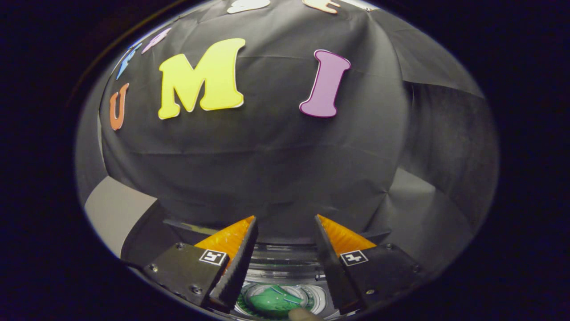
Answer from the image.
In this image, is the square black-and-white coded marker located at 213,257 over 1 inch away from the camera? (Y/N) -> Y
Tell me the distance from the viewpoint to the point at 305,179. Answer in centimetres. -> In camera coordinates, the point at 305,179 has a depth of 53.3 centimetres.
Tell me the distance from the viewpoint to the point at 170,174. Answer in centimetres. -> The point at 170,174 is at a depth of 49.2 centimetres.
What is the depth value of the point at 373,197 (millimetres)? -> The point at 373,197 is at a depth of 513 millimetres.
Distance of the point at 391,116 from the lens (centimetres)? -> The distance from the camera to the point at 391,116 is 38.7 centimetres.
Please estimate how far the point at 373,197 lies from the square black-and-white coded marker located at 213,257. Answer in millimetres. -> The real-world distance between the point at 373,197 and the square black-and-white coded marker located at 213,257 is approximately 618 millimetres.
